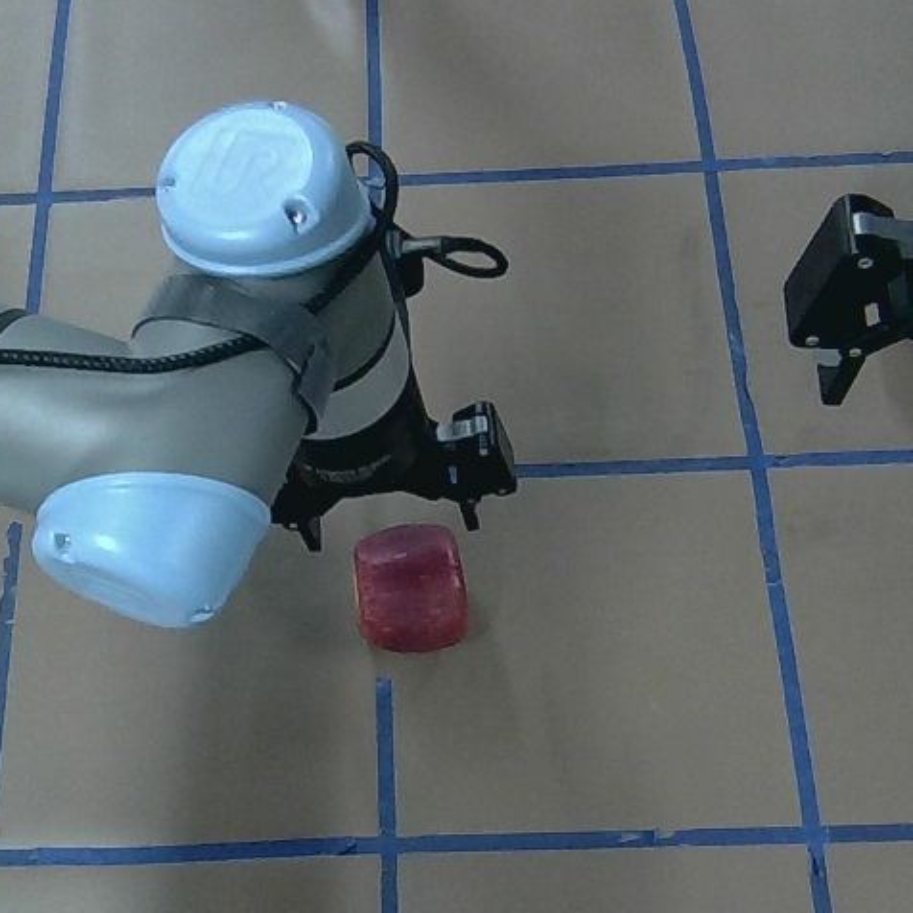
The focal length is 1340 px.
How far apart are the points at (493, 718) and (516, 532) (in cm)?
12.4
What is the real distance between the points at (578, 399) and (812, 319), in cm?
39.6
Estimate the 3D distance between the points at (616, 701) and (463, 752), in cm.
9.9
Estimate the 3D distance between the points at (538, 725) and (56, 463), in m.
0.421
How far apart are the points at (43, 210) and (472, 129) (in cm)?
32.3
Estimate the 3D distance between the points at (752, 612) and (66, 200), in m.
0.567
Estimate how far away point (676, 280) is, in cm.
93.6
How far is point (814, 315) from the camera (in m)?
0.502
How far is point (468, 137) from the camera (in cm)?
99.2
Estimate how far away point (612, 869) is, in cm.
77.2
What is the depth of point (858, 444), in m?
0.872
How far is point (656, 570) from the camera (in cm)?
84.5
